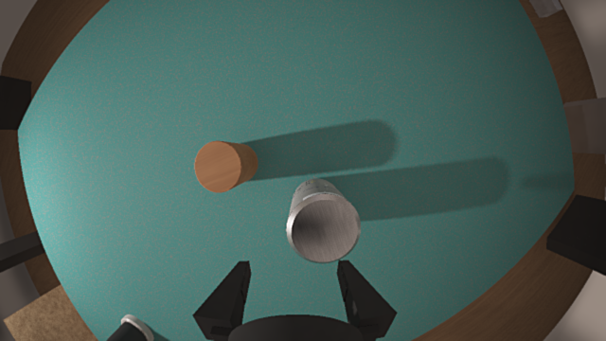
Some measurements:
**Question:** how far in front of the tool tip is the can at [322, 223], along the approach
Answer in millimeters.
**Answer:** 42mm ahead.

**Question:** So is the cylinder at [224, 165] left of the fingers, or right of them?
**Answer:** Left, no doubt.

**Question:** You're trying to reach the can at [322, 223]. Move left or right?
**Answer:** Right, I think.

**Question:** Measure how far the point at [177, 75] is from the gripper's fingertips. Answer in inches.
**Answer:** Looks like 12.8in.

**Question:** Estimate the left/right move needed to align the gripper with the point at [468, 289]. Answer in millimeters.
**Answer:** Just about 353mm to the right.

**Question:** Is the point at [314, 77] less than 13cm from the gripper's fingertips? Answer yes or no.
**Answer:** No

